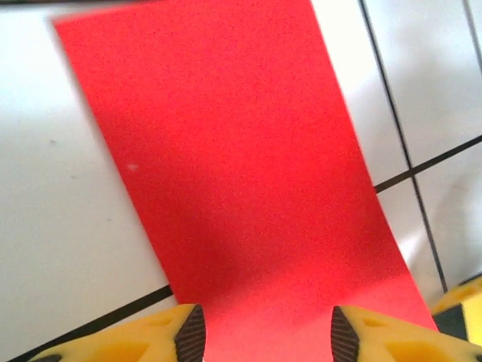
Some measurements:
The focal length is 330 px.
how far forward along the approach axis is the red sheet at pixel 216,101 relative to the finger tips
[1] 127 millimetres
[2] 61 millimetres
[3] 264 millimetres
2
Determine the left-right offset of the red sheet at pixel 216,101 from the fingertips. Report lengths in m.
0.020 metres left.
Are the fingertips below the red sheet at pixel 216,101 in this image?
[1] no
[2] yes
2
